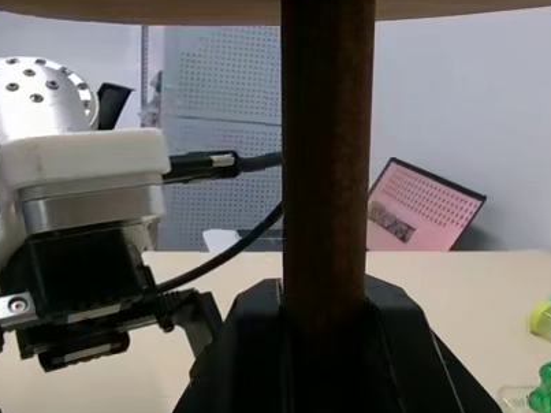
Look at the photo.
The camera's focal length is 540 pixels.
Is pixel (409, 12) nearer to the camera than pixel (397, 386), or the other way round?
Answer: Pixel (397, 386).
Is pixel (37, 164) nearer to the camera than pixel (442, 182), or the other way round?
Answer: Pixel (37, 164).
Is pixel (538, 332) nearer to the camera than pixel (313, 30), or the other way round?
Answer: Pixel (313, 30).
